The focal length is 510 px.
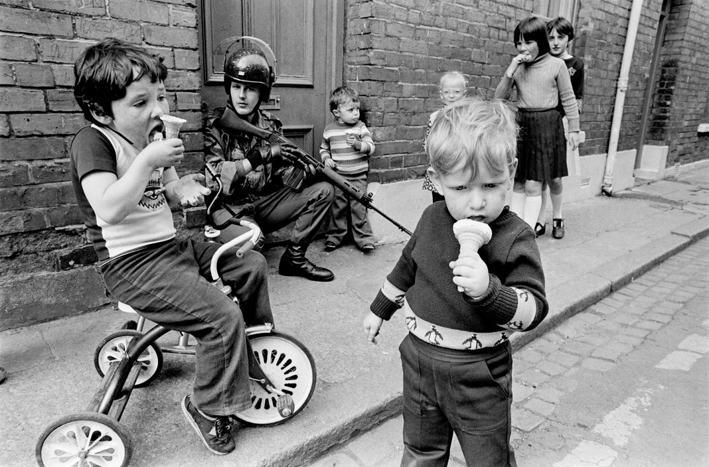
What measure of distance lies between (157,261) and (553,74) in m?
4.21

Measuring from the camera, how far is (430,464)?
1.73 meters

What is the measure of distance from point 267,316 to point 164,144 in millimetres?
902

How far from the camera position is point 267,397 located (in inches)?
90.1

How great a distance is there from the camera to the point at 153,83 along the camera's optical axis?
194 centimetres

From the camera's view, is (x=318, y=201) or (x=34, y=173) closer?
(x=34, y=173)

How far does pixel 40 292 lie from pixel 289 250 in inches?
66.0

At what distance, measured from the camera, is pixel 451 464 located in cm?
230

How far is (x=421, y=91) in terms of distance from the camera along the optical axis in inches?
195

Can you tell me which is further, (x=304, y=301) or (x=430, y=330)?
(x=304, y=301)

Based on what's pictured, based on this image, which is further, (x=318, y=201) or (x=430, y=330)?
(x=318, y=201)

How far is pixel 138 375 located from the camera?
2336 mm

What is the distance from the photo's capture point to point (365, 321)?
189 cm

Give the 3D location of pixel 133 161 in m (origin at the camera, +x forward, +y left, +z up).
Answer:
(1.86, 0.80, 0.26)

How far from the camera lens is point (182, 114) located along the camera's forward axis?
131 inches

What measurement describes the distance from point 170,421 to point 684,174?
11161 mm

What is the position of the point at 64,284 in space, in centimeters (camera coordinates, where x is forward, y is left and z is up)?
(308, 174, -31)

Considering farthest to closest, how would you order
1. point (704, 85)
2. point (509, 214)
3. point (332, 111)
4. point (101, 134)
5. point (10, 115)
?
point (704, 85) → point (332, 111) → point (10, 115) → point (101, 134) → point (509, 214)

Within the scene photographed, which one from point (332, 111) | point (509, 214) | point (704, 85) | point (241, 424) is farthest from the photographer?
point (704, 85)

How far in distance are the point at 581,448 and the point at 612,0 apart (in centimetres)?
683

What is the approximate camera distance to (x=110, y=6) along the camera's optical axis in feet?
9.61

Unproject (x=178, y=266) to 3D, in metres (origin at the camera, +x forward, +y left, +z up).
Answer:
(2.07, 0.70, -0.13)

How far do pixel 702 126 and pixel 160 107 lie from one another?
11816 mm
